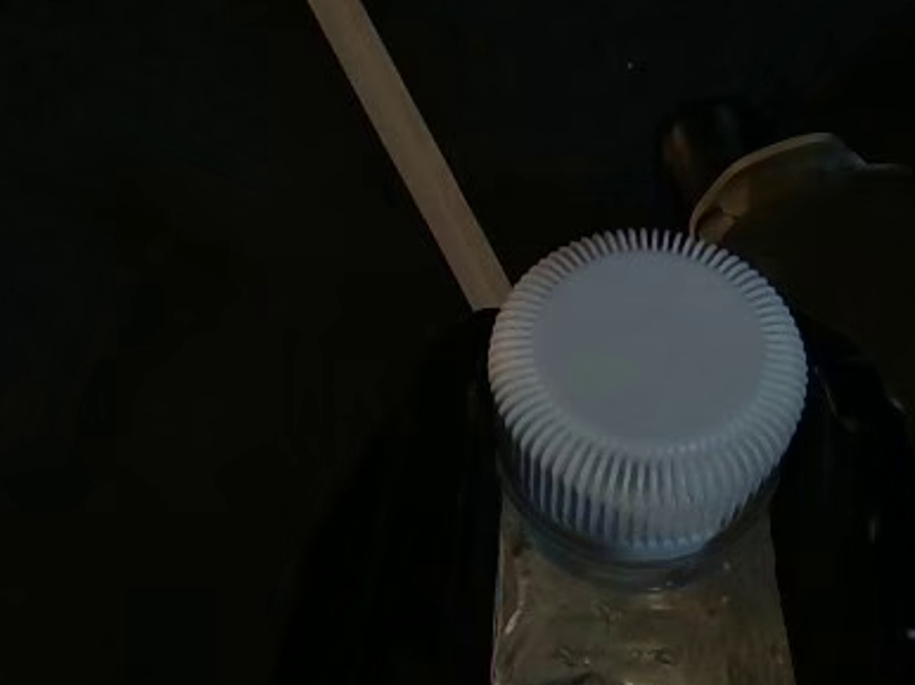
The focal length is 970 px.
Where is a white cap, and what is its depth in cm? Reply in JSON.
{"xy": [648, 370], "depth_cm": 8.0}
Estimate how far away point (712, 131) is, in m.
0.572
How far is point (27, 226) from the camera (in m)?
0.619
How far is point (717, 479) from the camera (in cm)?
7.7
